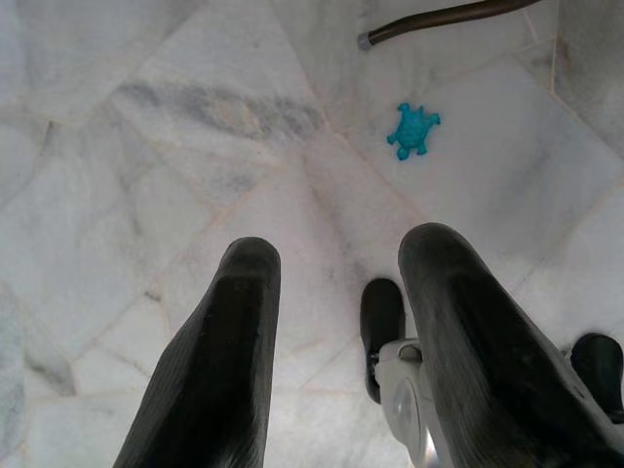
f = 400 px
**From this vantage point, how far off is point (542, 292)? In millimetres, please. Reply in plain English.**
Looking through the camera, point (542, 292) is about 625 millimetres away.

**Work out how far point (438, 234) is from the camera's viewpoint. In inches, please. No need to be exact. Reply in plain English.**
Along the camera's viewing axis, point (438, 234) is 4 inches out.

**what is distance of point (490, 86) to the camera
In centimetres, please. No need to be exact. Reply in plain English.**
In camera coordinates, point (490, 86) has a depth of 64 centimetres.

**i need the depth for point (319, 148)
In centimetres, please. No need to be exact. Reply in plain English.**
Point (319, 148) lies at roughly 67 centimetres from the camera.

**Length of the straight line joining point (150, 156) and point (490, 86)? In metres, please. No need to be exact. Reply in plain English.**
The vector from point (150, 156) to point (490, 86) has a length of 0.58 metres.

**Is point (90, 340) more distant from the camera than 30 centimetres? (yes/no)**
yes

